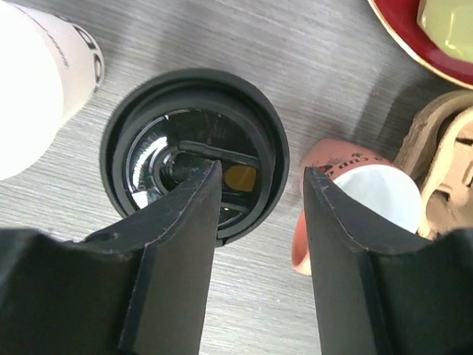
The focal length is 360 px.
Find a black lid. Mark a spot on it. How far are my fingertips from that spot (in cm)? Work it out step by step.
Where the fingertips would meet: pixel (260, 176), depth: about 14.9 cm
Black lid: pixel (188, 116), depth: about 15.2 cm
Forward = object depth - fingertip depth = 15.2 - 14.9 = 0.3 cm
Right of the fingertips: about -3.0 cm
Down from the fingertips: about -2.5 cm
Total distance = sqrt(forward^2 + right^2 + down^2) = sqrt(0.3^2 + (-3.0)^2 + (-2.5)^2) = 3.9 cm
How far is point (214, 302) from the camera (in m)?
0.32
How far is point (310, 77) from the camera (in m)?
0.28
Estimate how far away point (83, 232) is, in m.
0.29
